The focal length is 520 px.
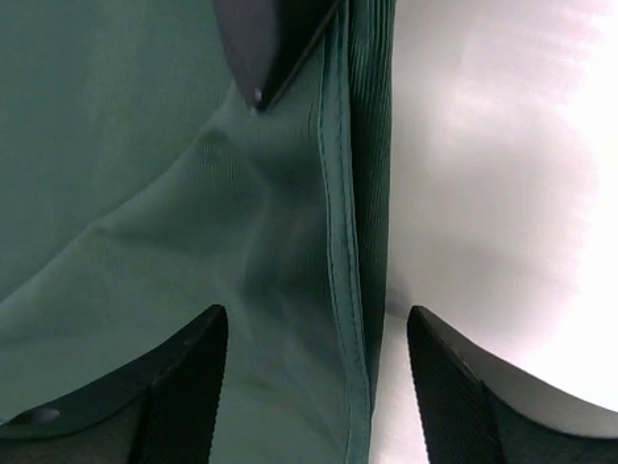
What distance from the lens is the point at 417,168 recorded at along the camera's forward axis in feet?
0.441

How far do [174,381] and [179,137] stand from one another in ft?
0.271

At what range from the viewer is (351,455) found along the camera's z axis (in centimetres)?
17.4

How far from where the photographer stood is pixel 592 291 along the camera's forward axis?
0.414 feet

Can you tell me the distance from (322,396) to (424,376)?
0.048 meters

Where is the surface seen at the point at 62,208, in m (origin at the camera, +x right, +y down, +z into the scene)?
(-0.089, -0.008, 0.190)

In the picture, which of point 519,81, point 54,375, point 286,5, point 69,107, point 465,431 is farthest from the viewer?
point 54,375

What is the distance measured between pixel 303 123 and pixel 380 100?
20 mm

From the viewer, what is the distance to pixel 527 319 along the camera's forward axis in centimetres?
13.6

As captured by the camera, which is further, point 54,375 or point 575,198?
point 54,375

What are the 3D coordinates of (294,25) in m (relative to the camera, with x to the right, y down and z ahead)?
(-0.002, -0.030, 0.078)

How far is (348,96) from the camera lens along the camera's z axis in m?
0.121

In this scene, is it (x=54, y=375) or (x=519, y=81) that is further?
(x=54, y=375)

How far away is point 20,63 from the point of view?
173mm

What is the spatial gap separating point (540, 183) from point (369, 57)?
5.1cm

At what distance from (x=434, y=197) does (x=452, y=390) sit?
2.06 inches

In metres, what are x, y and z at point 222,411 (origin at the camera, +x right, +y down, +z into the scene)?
(-0.032, 0.067, 0.190)

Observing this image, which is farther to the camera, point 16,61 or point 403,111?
point 16,61

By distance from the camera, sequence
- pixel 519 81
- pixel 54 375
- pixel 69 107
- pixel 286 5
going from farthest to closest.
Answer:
pixel 54 375 → pixel 69 107 → pixel 519 81 → pixel 286 5

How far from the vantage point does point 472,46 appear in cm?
12.0

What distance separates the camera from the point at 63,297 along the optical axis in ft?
0.647

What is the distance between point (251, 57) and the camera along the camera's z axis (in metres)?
0.089
